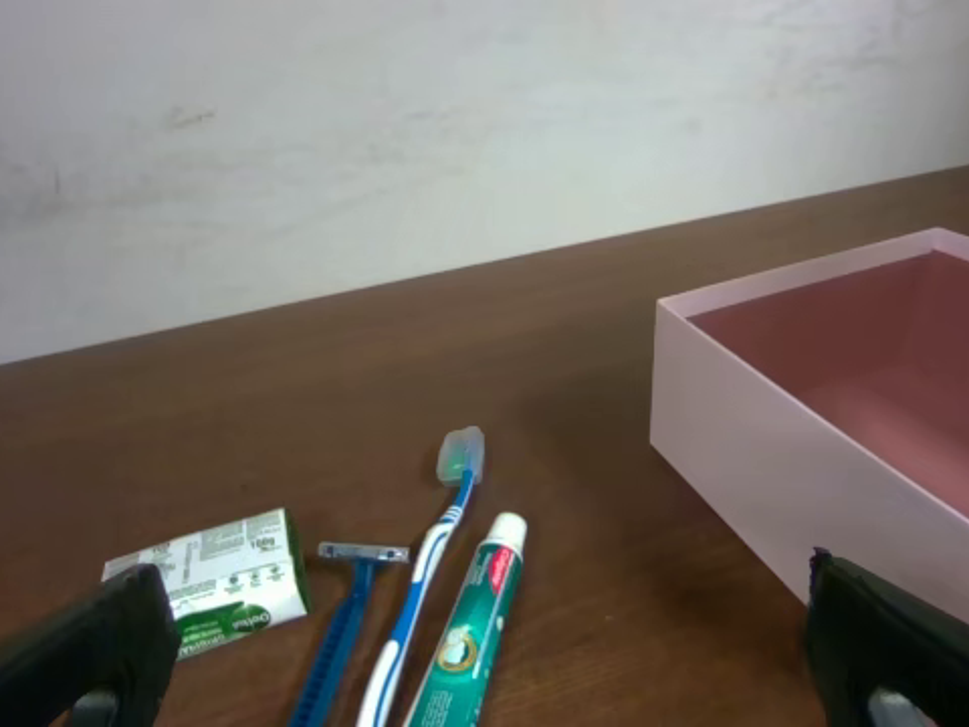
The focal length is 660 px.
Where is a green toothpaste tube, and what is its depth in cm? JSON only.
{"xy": [459, 683], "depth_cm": 24.8}
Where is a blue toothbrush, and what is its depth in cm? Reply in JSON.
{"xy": [463, 443], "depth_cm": 37.7}
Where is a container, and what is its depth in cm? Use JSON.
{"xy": [893, 423], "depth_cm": 37.9}
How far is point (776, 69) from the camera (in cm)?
63.7
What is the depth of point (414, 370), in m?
0.48
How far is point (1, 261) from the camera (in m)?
0.52
